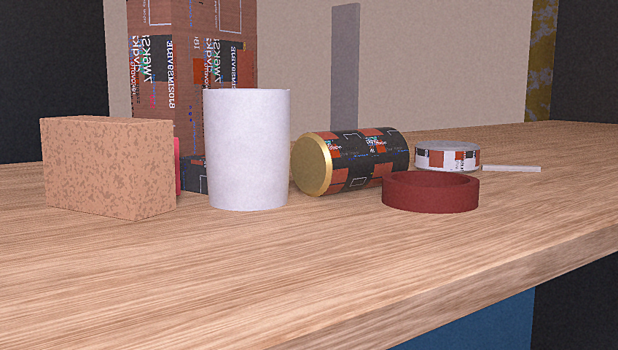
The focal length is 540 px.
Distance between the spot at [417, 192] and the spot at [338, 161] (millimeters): 85
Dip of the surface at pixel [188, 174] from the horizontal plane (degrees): 90
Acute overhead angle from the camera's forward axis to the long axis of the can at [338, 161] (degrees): 51
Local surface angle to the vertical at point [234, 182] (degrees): 3
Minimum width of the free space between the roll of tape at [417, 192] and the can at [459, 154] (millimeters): 123
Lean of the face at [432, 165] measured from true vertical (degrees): 1
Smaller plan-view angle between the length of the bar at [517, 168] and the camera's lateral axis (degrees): 8
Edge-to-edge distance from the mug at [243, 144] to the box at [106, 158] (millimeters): 30
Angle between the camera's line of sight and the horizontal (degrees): 10
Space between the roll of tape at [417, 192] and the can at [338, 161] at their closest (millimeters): 12
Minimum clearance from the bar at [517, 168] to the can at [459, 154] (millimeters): 5
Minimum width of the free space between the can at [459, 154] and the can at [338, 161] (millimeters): 94
